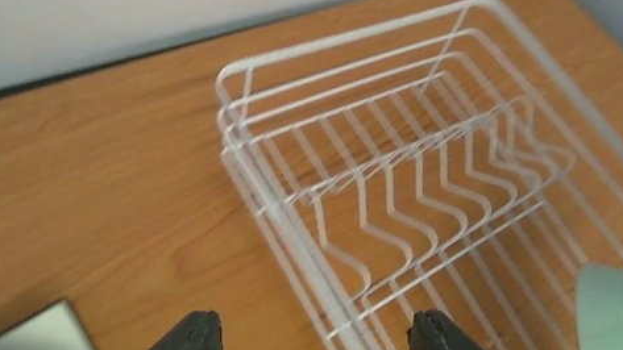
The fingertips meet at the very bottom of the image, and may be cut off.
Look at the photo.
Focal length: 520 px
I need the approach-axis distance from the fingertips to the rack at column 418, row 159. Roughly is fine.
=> It's 40 centimetres.
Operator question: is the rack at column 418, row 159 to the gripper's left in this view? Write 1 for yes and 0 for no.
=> 0
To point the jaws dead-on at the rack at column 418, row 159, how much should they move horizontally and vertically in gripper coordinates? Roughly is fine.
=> It's 11 centimetres right and 15 centimetres down in the gripper's frame.
